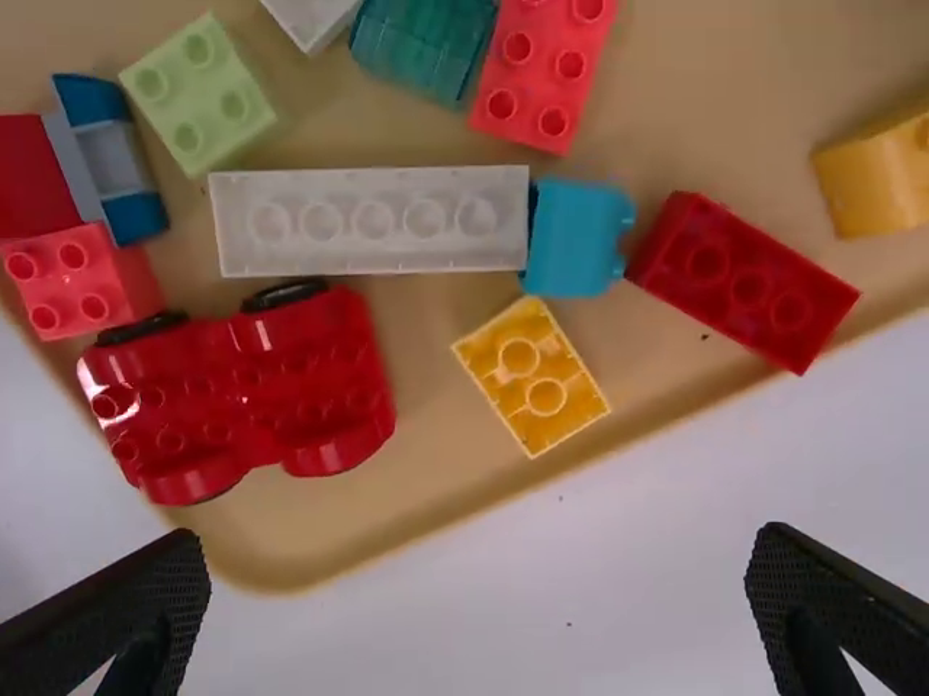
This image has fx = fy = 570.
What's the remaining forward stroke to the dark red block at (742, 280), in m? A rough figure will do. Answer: 0.10 metres
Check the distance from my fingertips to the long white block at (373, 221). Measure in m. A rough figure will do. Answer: 0.12 metres
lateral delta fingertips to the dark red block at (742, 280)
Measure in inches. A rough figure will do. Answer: right: 3 inches
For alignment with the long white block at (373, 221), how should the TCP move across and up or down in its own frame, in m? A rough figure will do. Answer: left: 0.03 metres / up: 0.03 metres
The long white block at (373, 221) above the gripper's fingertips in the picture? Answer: yes
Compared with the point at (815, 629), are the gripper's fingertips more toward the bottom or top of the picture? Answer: top
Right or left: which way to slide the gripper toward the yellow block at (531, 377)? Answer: right
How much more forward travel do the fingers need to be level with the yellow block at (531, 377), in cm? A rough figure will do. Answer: 9 centimetres
